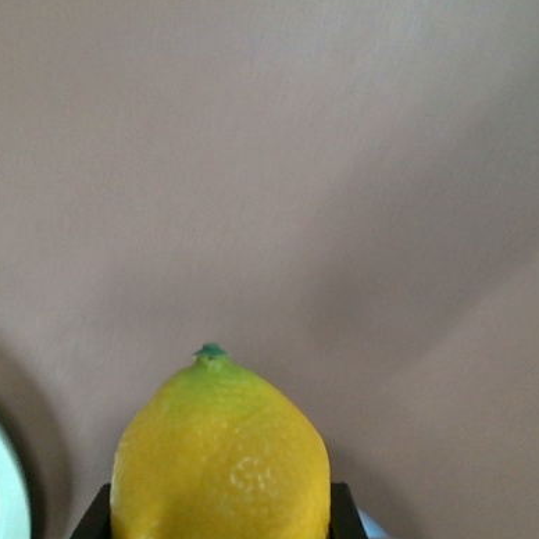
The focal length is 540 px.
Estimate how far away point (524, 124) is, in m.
0.242
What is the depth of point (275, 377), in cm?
27.3
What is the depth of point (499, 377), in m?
0.269
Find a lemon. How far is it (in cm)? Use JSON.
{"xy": [220, 485], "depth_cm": 11.6}
